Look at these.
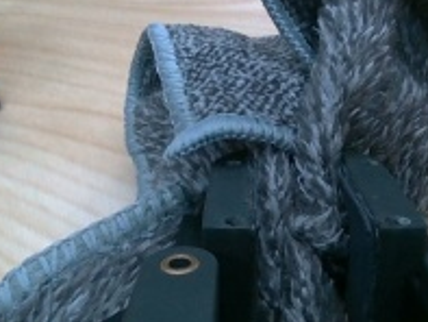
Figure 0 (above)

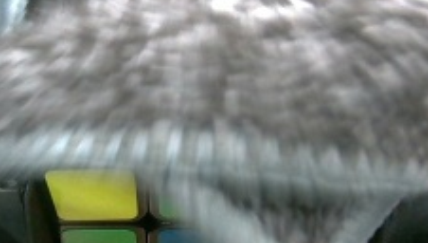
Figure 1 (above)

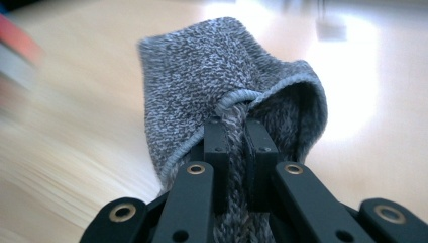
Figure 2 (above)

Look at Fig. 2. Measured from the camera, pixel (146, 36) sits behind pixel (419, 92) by 128mm.
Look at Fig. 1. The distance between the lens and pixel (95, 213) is 76mm.
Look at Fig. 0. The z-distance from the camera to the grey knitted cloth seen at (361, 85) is 94mm.
